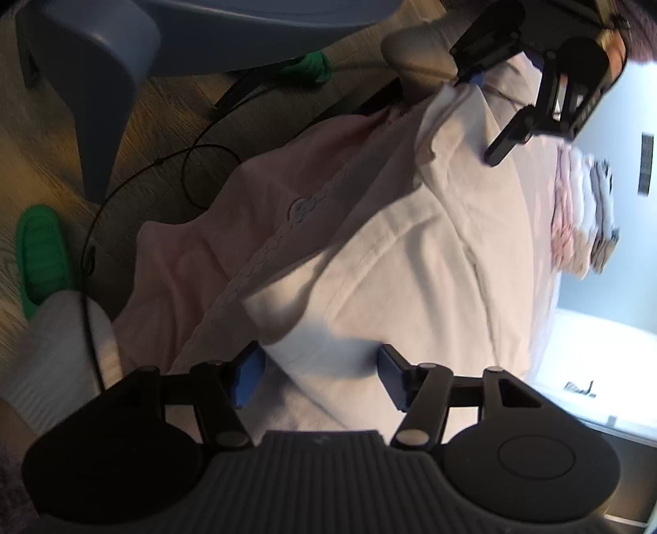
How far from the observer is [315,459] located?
0.163ft

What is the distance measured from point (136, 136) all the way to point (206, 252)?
1.315ft

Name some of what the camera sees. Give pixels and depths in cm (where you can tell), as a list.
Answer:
- pink sheet [205,247]: 26.9 cm
- black cable [159,162]

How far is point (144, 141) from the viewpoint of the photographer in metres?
0.473

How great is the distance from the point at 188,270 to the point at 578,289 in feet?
9.923

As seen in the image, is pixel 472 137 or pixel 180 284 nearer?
pixel 472 137

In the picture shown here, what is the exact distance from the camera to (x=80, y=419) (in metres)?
0.050

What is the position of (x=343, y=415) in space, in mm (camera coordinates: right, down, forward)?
(10, 72, 148)

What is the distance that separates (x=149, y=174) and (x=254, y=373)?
0.545 meters

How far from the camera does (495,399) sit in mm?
67

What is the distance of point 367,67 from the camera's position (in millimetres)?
786

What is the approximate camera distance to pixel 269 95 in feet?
2.032

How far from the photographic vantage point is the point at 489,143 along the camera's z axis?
0.204 metres

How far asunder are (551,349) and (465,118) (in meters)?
3.012

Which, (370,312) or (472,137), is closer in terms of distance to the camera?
(370,312)

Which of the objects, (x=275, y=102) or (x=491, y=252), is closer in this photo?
(x=491, y=252)

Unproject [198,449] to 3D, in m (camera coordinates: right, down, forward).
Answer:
(-0.025, 0.034, 0.050)

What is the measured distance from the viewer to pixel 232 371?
9.7 centimetres
